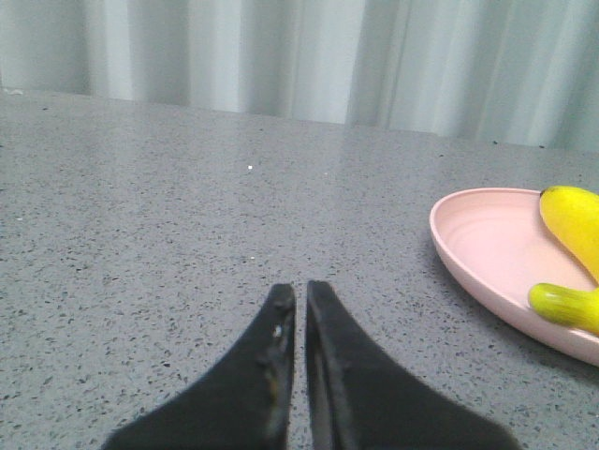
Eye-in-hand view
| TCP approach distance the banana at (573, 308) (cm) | 8.2 |
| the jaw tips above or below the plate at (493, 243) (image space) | below |
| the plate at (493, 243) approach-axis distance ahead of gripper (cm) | 21.0 |
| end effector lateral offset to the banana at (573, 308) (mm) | 125 right |
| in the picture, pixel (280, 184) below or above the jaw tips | above |
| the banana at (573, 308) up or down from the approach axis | down |
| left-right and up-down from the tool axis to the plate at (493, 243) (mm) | 145 right and 73 down |
